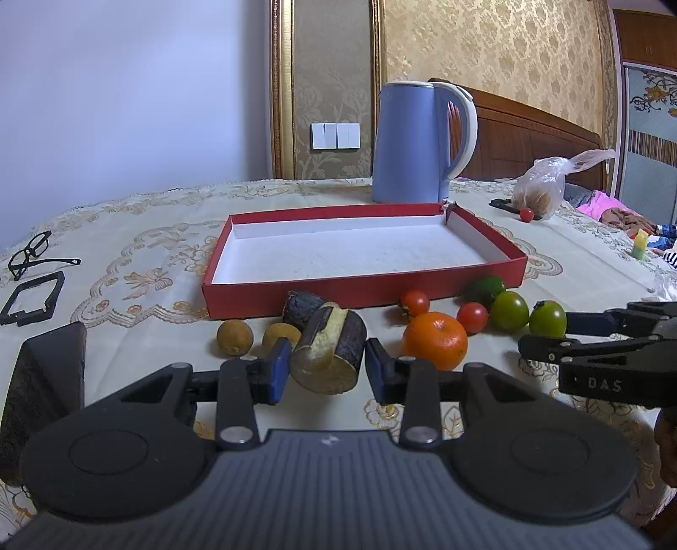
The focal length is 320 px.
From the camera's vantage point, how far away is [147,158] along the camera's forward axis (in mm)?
880

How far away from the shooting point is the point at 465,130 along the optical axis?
45.0 centimetres

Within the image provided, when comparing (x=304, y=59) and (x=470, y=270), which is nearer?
(x=470, y=270)

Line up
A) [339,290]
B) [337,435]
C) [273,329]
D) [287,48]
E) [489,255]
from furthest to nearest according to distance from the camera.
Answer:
[287,48] → [489,255] → [339,290] → [273,329] → [337,435]

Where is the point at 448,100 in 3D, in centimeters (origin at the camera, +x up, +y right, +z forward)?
(28.2, 20.1, 45.0)

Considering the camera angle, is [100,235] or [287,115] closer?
[100,235]

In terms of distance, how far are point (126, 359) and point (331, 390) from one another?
0.168 m

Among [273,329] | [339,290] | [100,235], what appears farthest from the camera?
[100,235]

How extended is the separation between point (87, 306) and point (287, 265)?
228 mm

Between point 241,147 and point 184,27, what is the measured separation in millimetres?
499

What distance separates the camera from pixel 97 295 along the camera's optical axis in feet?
0.916

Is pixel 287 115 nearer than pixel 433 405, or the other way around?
pixel 433 405

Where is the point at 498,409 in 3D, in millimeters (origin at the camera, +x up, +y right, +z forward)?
(-33, 39, 61)

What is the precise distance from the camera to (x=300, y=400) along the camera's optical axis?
179 mm

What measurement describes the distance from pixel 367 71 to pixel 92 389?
1.132 metres

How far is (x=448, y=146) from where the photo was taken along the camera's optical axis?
500 mm

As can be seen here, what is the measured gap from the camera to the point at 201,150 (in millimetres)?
944

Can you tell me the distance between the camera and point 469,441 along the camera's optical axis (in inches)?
2.07

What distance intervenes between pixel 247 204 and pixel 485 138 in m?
1.096

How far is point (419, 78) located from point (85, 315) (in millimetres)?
1289

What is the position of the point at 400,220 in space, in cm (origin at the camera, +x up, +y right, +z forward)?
(6.7, 10.2, 43.8)

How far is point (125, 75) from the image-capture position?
0.732m

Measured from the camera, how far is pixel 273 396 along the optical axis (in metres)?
0.097
